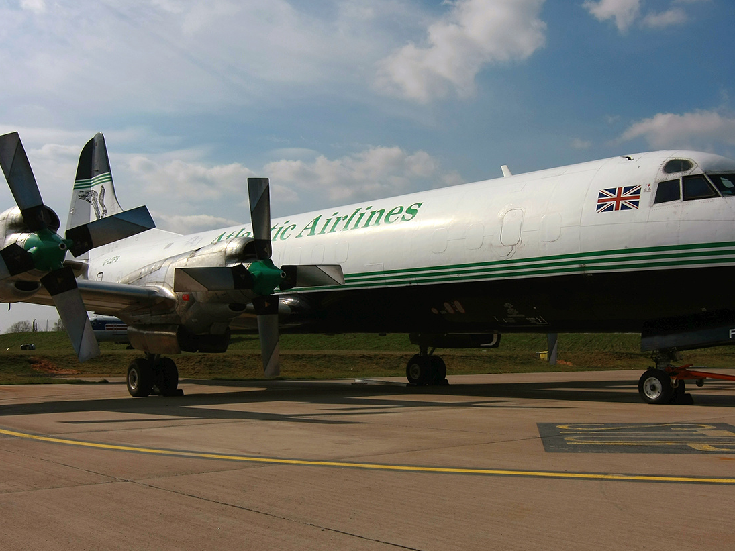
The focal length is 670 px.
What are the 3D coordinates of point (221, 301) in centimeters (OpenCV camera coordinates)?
(-325, 59, 1511)

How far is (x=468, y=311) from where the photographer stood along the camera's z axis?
15.1 metres

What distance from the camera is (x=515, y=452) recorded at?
25.0 ft

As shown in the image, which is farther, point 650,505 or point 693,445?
point 693,445

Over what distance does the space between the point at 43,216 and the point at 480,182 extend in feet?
31.0

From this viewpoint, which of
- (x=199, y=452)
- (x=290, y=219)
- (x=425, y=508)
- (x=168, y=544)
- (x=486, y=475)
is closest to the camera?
(x=168, y=544)

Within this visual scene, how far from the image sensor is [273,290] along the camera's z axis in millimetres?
14746

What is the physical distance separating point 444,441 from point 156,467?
11.7 feet

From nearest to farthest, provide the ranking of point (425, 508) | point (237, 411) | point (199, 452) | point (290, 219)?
point (425, 508) → point (199, 452) → point (237, 411) → point (290, 219)

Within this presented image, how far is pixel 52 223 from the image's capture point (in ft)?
43.5

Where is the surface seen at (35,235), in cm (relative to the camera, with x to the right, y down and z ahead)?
(-633, -77, 1300)

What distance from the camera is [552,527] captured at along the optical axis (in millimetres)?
4449

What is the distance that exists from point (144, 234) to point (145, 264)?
2337mm

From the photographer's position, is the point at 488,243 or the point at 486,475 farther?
the point at 488,243

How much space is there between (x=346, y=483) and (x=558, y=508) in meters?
1.87

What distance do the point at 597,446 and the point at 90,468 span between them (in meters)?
5.62

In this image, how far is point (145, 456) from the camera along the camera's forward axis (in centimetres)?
740

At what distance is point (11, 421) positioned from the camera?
1096 cm

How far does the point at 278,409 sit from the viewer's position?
1316cm

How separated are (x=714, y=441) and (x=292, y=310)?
11520 millimetres

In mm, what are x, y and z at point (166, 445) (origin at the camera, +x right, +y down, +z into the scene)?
(-2441, 2071, 8230)

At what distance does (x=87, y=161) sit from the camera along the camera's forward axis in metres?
22.3

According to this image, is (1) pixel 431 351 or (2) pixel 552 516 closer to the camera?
(2) pixel 552 516
